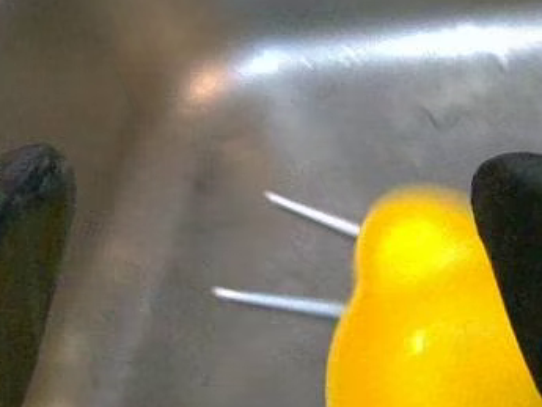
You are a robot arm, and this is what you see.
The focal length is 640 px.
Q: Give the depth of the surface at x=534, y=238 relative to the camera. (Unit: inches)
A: It's roughly 3.5 inches from the lens.
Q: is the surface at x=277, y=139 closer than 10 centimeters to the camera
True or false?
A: false
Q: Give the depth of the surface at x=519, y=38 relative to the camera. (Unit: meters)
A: About 0.305 meters.
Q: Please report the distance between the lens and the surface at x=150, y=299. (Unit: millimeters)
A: It's about 299 millimeters away.
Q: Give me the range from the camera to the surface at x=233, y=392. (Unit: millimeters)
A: Roughly 269 millimeters from the viewpoint.
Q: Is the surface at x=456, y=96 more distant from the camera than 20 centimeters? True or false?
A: true
